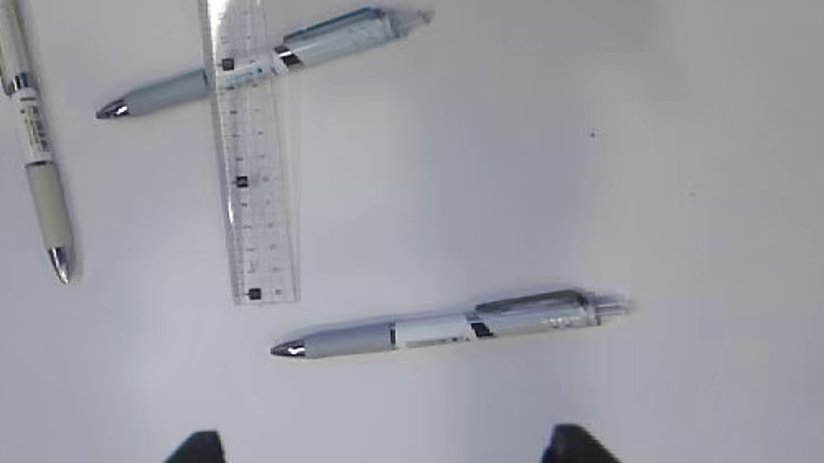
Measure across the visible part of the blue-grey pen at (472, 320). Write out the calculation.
Actual span ≈ 14.6 cm
Edge pixels: (280, 345), (625, 302)
Span in pixels = √((625 - 280)² + (345 - 302)²) = 348 px
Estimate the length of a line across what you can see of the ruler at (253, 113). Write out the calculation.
Actual span ≈ 2.8 cm
Edge pixels: (215, 118), (276, 111)
Span in pixels = √((276 - 215)² + (118 - 111)²) = 61 px
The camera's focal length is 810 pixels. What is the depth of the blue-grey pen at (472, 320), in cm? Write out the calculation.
Distance from the camera = focal length × actual span / span in pixels = 810 × 14.6 / 348 = 34.0 cm
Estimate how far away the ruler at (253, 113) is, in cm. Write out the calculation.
Distance from the camera = focal length × actual span / span in pixels = 810 × 2.8 / 61 = 37.2 cm
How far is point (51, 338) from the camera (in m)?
0.378
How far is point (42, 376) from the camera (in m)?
0.380
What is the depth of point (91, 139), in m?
0.370
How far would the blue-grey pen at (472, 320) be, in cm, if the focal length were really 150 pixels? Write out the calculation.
Distance from the camera = focal length × actual span / span in pixels = 150 × 14.6 / 348 = 6.3 cm
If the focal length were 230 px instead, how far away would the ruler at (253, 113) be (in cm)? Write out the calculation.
Distance from the camera = focal length × actual span / span in pixels = 230 × 2.8 / 61 = 10.6 cm
